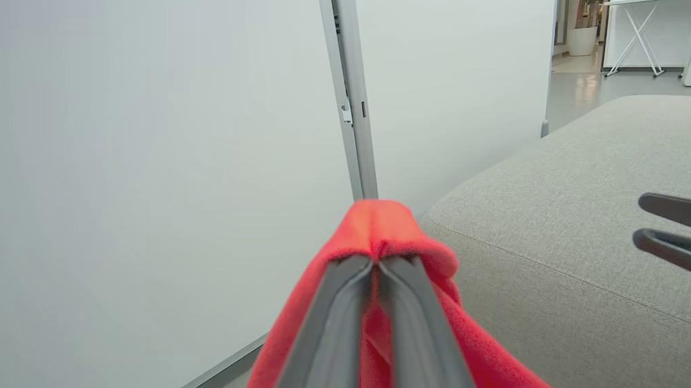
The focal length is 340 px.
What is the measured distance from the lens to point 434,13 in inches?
32.42

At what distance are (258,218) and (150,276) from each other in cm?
20.3

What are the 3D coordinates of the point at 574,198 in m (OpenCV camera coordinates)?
(0.353, 0.007, 0.492)

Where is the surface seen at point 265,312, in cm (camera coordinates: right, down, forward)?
(-17.0, 25.4, 72.4)

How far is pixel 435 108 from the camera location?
0.910m

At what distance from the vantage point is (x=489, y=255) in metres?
0.477

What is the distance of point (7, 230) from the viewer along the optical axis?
0.445 m

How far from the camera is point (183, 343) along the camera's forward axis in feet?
2.058

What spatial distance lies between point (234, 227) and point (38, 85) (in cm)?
34.5

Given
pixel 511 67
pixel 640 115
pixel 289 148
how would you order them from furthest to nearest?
pixel 511 67, pixel 640 115, pixel 289 148

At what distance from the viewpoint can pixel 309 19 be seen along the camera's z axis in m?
0.637

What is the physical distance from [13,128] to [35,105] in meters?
0.039

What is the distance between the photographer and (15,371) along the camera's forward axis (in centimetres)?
47.9

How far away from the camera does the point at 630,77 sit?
3147 mm

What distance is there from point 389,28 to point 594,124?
55.6cm

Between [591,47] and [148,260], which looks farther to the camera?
[591,47]

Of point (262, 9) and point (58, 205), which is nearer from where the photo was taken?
point (58, 205)

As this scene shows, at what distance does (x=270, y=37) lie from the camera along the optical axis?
601 millimetres

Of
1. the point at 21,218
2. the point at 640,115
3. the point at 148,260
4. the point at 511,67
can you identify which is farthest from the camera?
the point at 511,67

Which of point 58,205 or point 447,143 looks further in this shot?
point 447,143

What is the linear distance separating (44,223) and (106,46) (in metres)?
0.260

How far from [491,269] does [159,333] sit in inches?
22.44

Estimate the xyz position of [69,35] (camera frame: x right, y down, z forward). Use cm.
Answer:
(-35.9, -20.7, 43.9)
